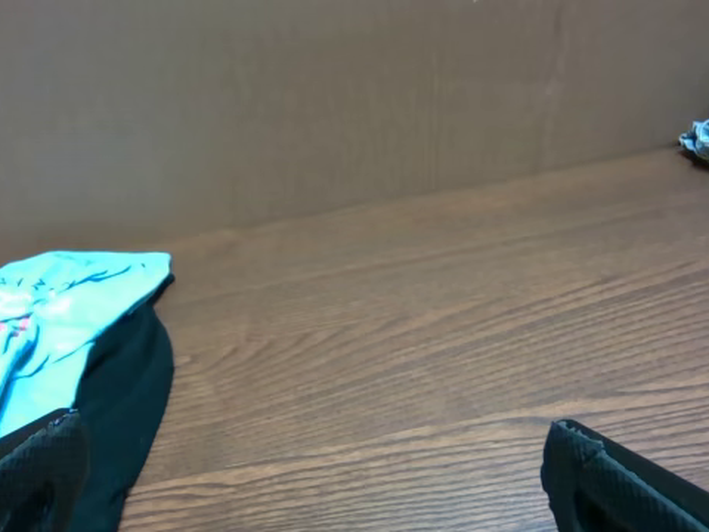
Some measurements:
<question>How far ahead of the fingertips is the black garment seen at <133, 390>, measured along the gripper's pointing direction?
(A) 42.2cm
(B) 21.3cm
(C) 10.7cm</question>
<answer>(B) 21.3cm</answer>
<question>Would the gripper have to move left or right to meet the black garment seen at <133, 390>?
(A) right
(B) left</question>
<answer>(B) left</answer>
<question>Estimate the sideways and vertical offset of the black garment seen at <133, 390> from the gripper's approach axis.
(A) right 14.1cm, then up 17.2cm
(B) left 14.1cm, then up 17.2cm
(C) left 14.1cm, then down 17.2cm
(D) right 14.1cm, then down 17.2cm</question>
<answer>(C) left 14.1cm, then down 17.2cm</answer>
